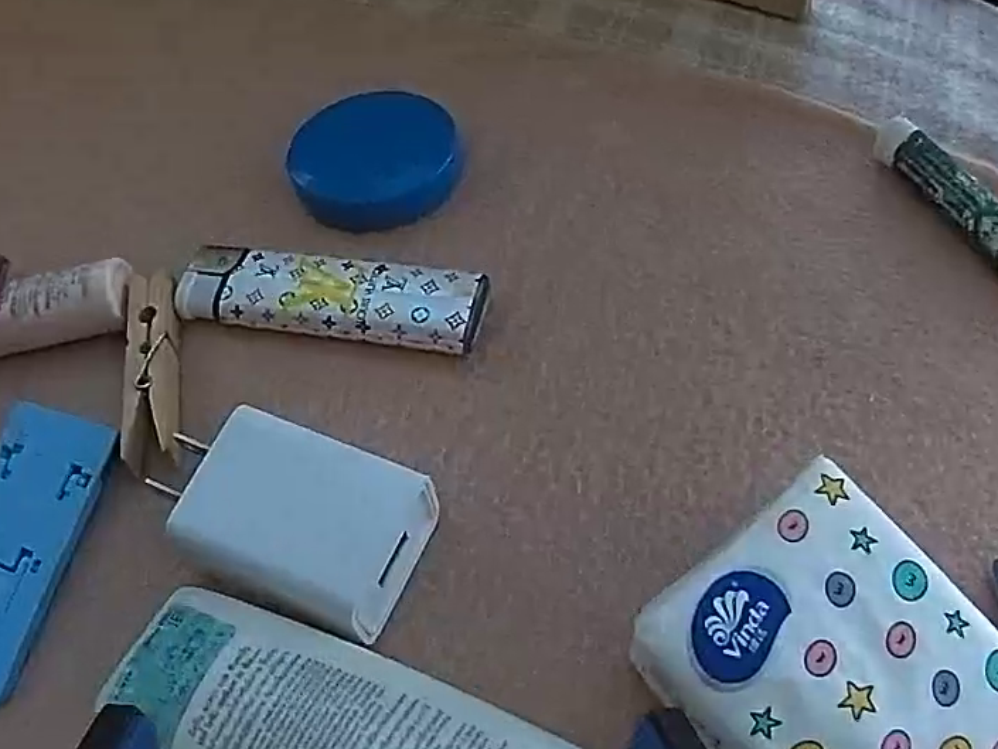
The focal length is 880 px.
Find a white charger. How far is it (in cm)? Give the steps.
Pixel: (300, 518)
Edges: (191, 478), (415, 568)
Size in pixels = sqrt((415 - 191)^2 + (568 - 478)^2) = 241 px
Actual size: about 5.1 cm
Depth = focal length * actual size / size in pixels = 880 * 5.1 / 241 = 18.6 cm
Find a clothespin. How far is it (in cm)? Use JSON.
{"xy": [152, 384], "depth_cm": 21.3}
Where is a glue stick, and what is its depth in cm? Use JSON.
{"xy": [973, 214], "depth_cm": 19.1}
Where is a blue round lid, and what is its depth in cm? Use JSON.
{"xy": [378, 157], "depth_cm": 23.3}
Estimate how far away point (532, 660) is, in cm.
17.7
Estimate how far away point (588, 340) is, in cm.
20.8
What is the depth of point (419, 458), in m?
0.202
